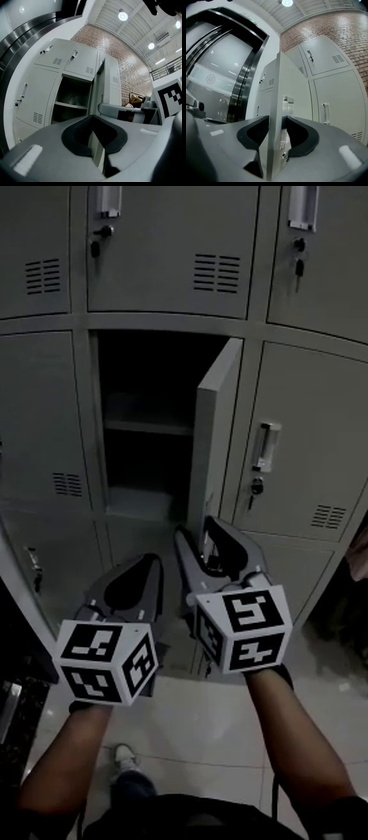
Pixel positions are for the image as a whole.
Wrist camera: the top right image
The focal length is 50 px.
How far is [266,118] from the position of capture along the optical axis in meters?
0.10

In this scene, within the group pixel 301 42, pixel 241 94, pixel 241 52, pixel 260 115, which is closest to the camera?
pixel 260 115

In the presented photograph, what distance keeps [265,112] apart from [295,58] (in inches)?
22.29

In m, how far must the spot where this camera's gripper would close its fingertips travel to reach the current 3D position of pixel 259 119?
0.03

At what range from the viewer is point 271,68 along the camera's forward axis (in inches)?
25.60

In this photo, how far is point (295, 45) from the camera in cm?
114.2

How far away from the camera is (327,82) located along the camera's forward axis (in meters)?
0.22

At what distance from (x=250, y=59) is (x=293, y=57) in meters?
0.87

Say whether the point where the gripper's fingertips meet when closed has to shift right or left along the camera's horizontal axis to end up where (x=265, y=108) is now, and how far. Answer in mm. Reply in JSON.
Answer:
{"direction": "left", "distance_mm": 107}

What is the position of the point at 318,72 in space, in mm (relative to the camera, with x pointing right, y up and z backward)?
(252, 111, -268)

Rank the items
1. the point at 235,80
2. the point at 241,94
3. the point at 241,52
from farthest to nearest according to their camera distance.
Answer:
the point at 241,52
the point at 235,80
the point at 241,94

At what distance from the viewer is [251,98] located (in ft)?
2.00

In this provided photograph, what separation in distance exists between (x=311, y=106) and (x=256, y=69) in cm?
79.5

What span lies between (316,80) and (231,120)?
95.1 centimetres

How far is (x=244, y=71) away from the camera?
0.79 m

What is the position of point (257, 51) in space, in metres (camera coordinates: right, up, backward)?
(-0.386, 0.779, -0.882)

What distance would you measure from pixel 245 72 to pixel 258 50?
0.49 metres

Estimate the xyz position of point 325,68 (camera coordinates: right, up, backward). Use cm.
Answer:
(29.0, 13.3, -24.2)

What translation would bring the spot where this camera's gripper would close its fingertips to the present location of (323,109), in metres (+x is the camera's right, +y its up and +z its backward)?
(0.230, -0.037, -0.096)

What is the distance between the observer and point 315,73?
0.28m

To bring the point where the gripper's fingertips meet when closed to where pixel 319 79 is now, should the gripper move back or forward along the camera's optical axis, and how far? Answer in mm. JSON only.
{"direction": "forward", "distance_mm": 147}

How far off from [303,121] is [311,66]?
37.0cm

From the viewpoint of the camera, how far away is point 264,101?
52.9 centimetres

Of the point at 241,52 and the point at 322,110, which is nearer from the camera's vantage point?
the point at 322,110

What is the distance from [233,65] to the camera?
66.8cm

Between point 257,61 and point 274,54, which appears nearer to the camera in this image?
point 257,61

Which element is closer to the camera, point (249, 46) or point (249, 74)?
point (249, 74)
